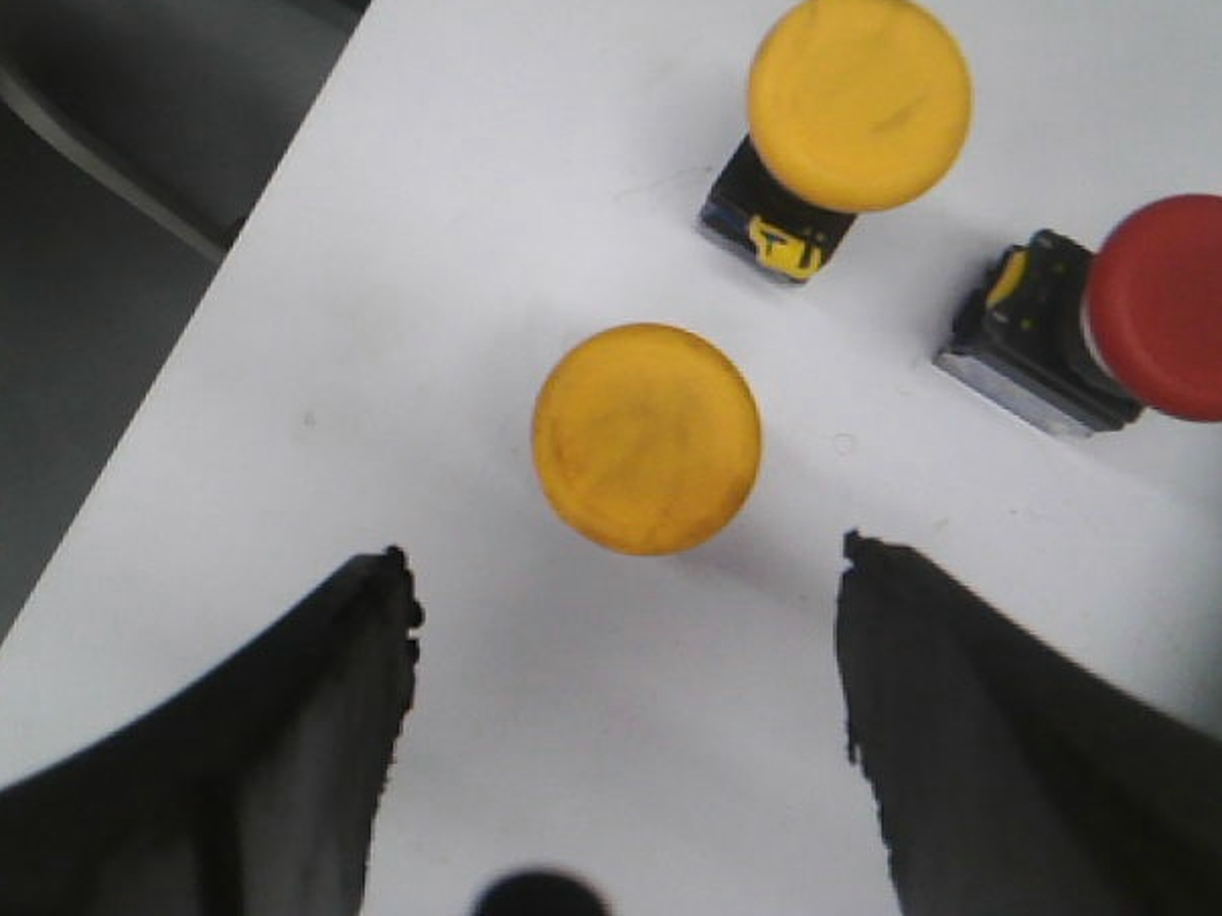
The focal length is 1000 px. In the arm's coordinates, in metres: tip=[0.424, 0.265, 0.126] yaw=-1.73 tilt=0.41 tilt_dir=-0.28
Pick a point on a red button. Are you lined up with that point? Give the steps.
Red button: at (1180, 278)
Going straight down, the gripper lands at: (583, 552)
Offset right in the image ~ 0.094 m
Offset up in the image ~ 0.057 m
Image right, in the arm's axes = (cos(yaw), sin(yaw)) = (cos(-1.73), sin(-1.73)) = (-0.159, -0.987)
Image up, in the arm's axes = (-sin(yaw), cos(yaw)) = (0.987, -0.159)
Move = offset right * image right + offset up * image up = 0.094 * (-0.159, -0.987) + 0.057 * (0.987, -0.159) = (0.041, -0.102) m
Target = tip + move = (0.424, 0.265) + (0.041, -0.102) = (0.465, 0.163) m
Distance to move = sqrt(0.041**2 + (-0.102)**2) = 0.110 m
Lined up (within 0.02 m)? 0.110 >= 0.02, so no
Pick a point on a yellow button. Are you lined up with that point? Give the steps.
Yellow button: at (645, 414)
Going straight down, the gripper lands at: (583, 552)
Offset right in the image ~ 0.006 m
Offset up in the image ~ 0.030 m
Image right, in the arm's axes = (cos(yaw), sin(yaw)) = (cos(-1.73), sin(-1.73)) = (-0.159, -0.987)
Image up, in the arm's axes = (-sin(yaw), cos(yaw)) = (0.987, -0.159)
Move = offset right * image right + offset up * image up = 0.006 * (-0.159, -0.987) + 0.030 * (0.987, -0.159) = (0.029, -0.011) m
Target = tip + move = (0.424, 0.265) + (0.029, -0.011) = (0.453, 0.254) m
Distance to move = sqrt(0.029**2 + (-0.011)**2) = 0.031 m
Lined up (within 0.02 m)? 0.031 >= 0.02, so no
